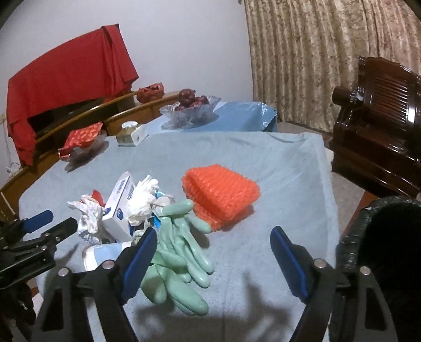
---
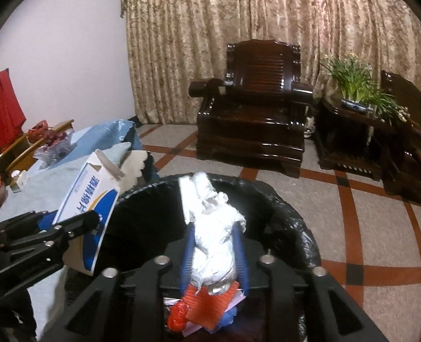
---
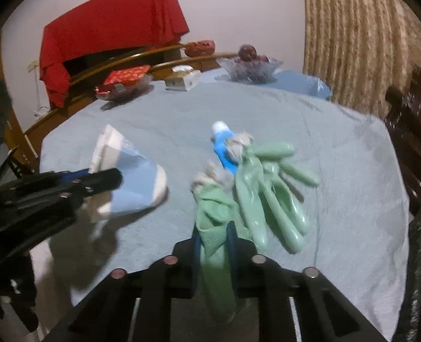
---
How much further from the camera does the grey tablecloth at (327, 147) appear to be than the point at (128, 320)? About 192 millimetres further away.
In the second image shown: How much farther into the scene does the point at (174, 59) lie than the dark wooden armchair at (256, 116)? Close to 672 millimetres.
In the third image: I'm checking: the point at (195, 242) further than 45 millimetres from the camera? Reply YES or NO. YES.
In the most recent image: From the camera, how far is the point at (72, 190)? It's roughly 91 millimetres from the lens.
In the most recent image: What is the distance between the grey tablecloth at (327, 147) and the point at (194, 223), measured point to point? Approximately 239 millimetres.
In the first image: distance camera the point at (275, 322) Somewhere near 114 millimetres.
